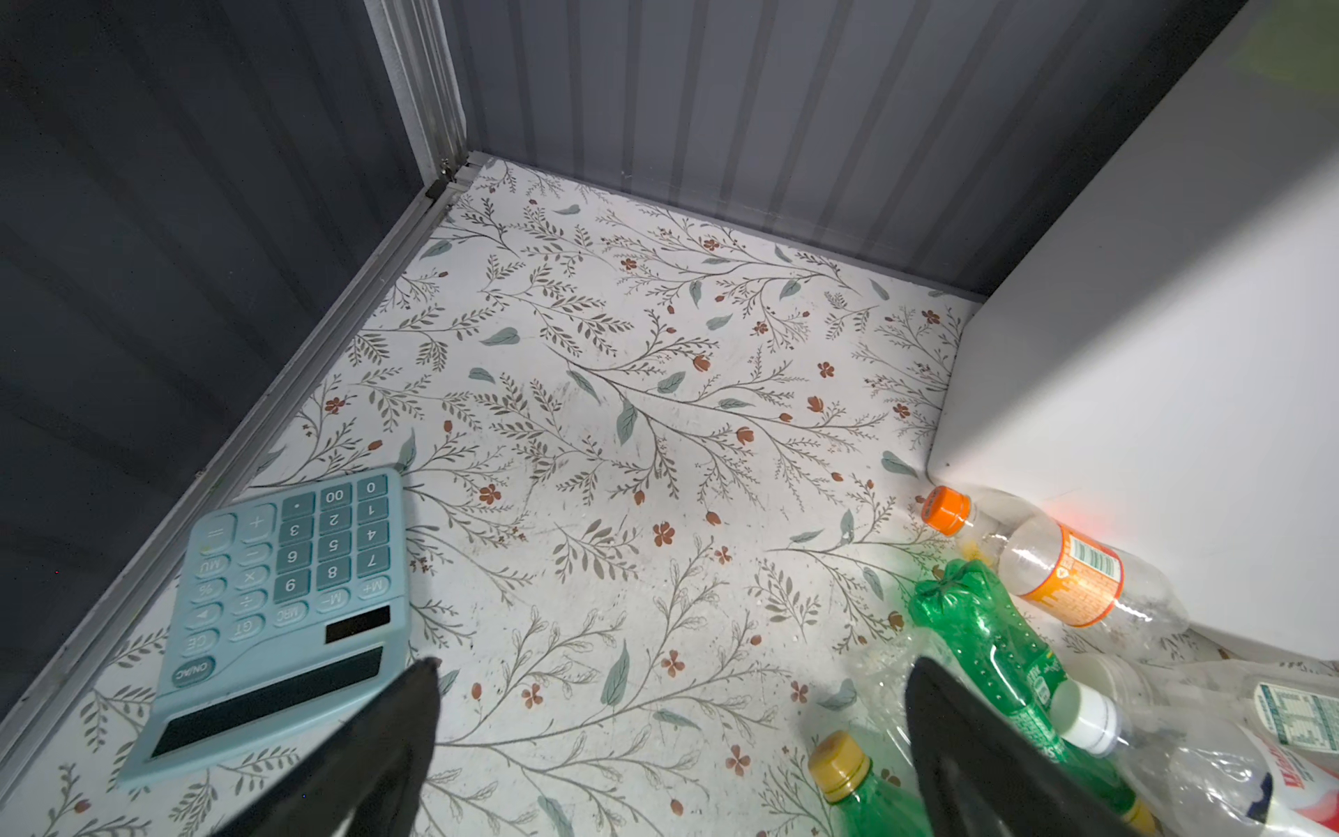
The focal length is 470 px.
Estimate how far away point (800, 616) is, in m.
0.33
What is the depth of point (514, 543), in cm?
32.3
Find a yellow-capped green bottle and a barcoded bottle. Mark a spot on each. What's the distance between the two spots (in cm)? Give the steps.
Yellow-capped green bottle: at (876, 809), depth ≈ 24.9 cm
Barcoded bottle: at (1095, 585), depth ≈ 30.1 cm
Difference across the image ≈ 18.8 cm
Depth difference = 30.1 - 24.9 = 5.2 cm
Straight-line distance = √(difference across the image² + depth difference²) = √(18.8² + 5.2²) = 19.5 cm
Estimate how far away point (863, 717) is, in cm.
30.0
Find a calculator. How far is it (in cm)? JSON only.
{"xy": [290, 617], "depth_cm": 26.4}
